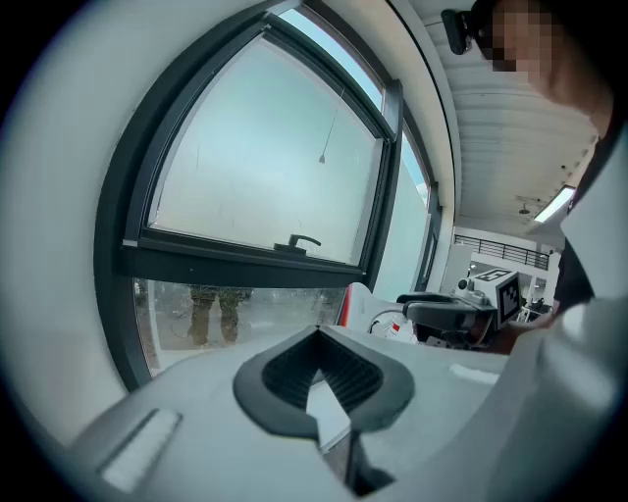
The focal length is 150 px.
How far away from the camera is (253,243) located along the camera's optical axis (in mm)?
416

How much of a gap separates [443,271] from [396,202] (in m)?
2.342

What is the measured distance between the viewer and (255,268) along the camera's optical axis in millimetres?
371

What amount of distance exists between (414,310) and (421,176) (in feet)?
6.735

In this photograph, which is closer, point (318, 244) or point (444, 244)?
point (318, 244)

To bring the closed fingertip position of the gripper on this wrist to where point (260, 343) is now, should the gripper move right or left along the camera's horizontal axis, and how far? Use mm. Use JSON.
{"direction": "left", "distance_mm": 42}

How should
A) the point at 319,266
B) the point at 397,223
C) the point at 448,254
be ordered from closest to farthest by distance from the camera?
the point at 319,266
the point at 397,223
the point at 448,254

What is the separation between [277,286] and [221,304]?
0.186 meters

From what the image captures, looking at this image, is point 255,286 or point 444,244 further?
point 444,244

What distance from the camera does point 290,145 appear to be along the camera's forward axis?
16.79 inches

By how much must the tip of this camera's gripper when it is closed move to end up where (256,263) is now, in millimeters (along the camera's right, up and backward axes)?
(-160, 23, -254)

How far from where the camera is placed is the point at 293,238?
474 mm

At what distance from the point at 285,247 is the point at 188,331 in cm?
40.9

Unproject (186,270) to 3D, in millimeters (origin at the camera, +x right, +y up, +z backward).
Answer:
(-284, -41, -265)

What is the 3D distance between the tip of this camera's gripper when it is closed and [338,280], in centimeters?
50.7

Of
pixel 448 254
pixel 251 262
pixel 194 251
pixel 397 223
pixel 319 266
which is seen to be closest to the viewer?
pixel 194 251

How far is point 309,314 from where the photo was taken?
0.662 m

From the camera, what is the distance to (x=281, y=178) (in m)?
0.434

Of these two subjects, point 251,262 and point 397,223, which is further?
point 397,223

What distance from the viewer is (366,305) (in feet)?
0.658

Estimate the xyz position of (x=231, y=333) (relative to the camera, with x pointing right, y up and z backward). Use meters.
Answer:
(-0.293, -0.286, -0.433)

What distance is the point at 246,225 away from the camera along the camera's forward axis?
398mm

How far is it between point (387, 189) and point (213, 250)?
0.789 metres

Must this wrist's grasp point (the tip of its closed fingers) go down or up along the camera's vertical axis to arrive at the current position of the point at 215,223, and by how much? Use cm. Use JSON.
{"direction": "up", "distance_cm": 12.8}

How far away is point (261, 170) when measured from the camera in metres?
0.390

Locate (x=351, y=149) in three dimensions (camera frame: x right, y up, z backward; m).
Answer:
(0.169, 0.483, -0.607)

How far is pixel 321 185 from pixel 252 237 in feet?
1.054
